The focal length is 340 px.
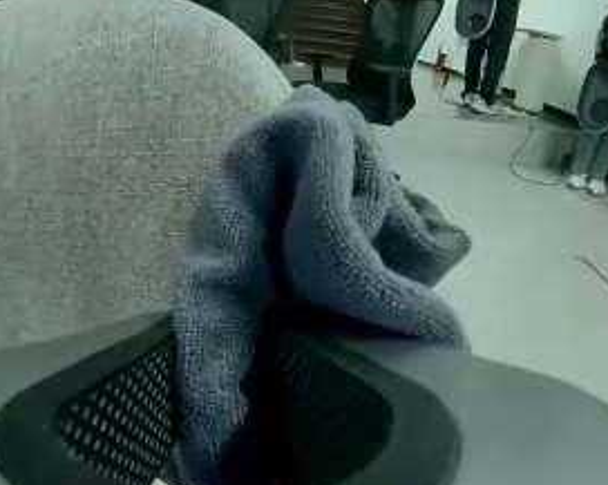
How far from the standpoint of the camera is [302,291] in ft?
0.32

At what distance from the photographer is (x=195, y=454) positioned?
0.10m

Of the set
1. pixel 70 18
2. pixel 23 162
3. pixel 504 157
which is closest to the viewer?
pixel 70 18

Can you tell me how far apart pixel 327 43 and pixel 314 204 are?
4.23m

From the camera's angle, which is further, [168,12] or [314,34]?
[314,34]

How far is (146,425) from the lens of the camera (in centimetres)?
9.0

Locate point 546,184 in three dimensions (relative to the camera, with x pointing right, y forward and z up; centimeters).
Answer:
(166.6, 214.5, 30.6)

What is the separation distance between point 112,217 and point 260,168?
0.10 meters

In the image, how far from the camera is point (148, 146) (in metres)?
0.13

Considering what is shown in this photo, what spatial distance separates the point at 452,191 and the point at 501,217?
31.5cm

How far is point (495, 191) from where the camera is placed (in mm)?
1979

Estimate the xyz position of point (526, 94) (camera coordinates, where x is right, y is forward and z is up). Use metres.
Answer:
(2.130, 2.778, 1.227)

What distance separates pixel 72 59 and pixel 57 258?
0.11m

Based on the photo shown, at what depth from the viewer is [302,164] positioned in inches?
3.59

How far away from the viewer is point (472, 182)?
204.1 centimetres

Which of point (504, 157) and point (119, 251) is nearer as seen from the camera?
point (119, 251)

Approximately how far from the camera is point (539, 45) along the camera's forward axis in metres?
2.51

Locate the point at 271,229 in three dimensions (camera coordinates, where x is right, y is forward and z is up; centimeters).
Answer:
(-0.9, 9.8, 0.4)

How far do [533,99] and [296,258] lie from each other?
363.8cm

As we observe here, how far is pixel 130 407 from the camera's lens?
82 mm

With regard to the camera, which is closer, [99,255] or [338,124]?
[338,124]

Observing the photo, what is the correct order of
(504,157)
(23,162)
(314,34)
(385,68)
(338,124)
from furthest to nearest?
(314,34) → (504,157) → (385,68) → (23,162) → (338,124)

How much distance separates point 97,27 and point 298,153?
125mm
